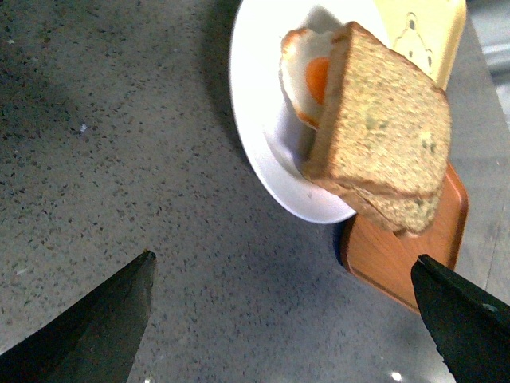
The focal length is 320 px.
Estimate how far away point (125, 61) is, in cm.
17.4
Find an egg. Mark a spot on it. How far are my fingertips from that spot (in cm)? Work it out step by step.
Where the fingertips would meet: pixel (282, 263), depth ≈ 10.2 cm
Egg: pixel (312, 76), depth ≈ 24.4 cm
Ahead = object depth - fingertip depth = 24.4 - 10.2 = 14.2 cm
Right of the fingertips ≈ 3.6 cm
Down from the fingertips ≈ -11.3 cm
Distance = sqrt(ahead^2 + right^2 + down^2) = sqrt(14.2^2 + 3.6^2 + (-11.3)^2) = 18.5 cm
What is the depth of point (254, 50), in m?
0.21
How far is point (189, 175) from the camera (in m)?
0.20
